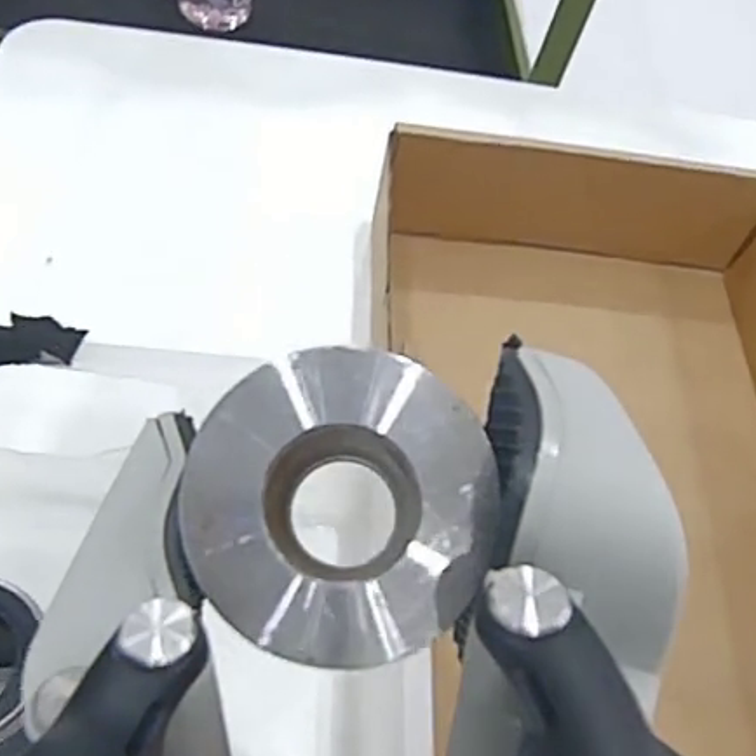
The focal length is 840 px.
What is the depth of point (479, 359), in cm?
41.9
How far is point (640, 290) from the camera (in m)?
0.460
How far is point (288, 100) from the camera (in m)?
0.513
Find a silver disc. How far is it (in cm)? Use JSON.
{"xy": [335, 608], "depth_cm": 10.5}
